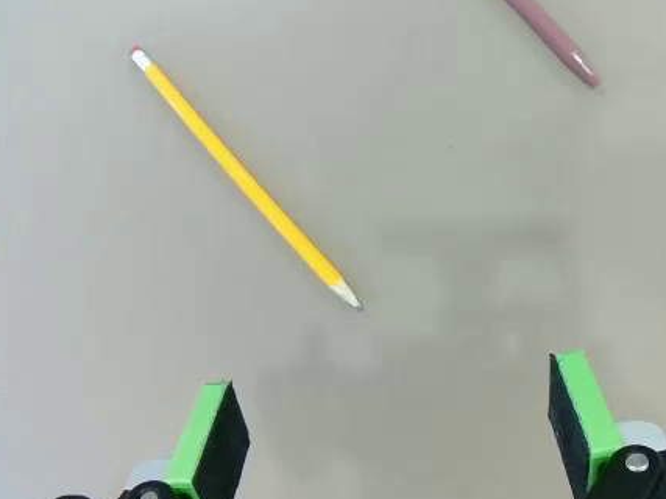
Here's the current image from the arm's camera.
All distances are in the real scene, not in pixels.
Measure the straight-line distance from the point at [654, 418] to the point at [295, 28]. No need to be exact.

That's roughly 25 centimetres.

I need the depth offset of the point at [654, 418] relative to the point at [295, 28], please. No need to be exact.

Estimated -5 centimetres.

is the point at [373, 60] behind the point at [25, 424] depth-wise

No

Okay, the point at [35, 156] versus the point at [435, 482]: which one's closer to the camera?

The point at [435, 482] sits closer.

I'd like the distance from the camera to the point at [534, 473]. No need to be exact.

It's roughly 23 centimetres from the lens.

